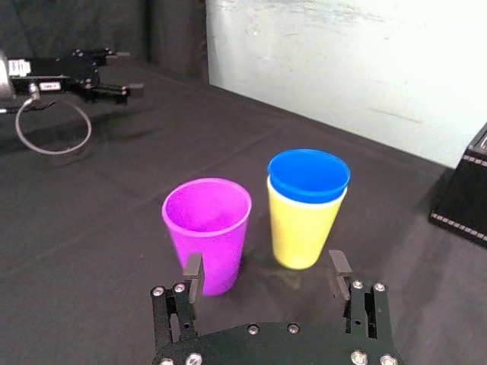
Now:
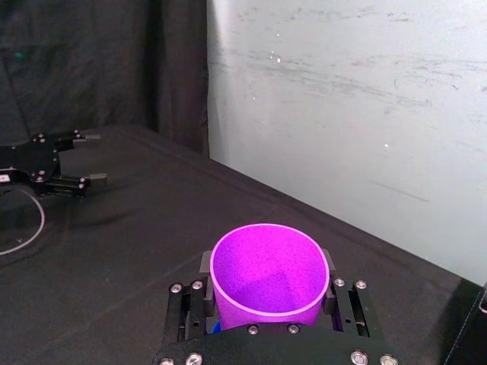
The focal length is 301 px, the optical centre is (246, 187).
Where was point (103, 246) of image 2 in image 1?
[142, 152]
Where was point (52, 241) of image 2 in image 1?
[96, 149]
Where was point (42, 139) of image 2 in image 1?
[80, 53]
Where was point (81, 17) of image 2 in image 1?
out of view
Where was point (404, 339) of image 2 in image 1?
[401, 203]
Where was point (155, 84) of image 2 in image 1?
[157, 18]
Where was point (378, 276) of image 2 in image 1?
[380, 167]
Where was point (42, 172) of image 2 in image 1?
[88, 80]
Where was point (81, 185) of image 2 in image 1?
[124, 92]
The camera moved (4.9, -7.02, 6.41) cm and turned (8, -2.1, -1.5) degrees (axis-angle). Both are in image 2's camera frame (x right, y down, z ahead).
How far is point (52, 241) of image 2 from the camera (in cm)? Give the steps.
Same point in image 1: (96, 149)
Lens distortion: small
With the camera's turn undone = (96, 149) rotated by (-8, 2.1, 1.5) degrees = (111, 188)
Disparity in x = 111 − 52 = 59 px
Pixels from centre = 111 − 246 = -135 px
Depth = (focal length × move right − pixels from centre × move ahead) ÷ disparity = (301 × 4.9 − (-135) × 6.41) ÷ 59 = (1474.9 − (-865.35)) ÷ 59 = 2340.25 ÷ 59 = 39.7 cm
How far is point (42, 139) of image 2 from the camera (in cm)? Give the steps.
Same point in image 1: (80, 53)
Lens distortion: small
With the camera's turn undone = (80, 53) rotated by (-8, 2.1, 1.5) degrees = (105, 99)
Disparity in x = 105 − 42 = 63 px
Pixels from centre = 105 − 246 = -141 px
Depth = (focal length × move right − pixels from centre × move ahead) ÷ disparity = (301 × 4.9 − (-141) × 6.41) ÷ 63 = (1474.9 − (-903.81)) ÷ 63 = 2378.71 ÷ 63 = 37.8 cm
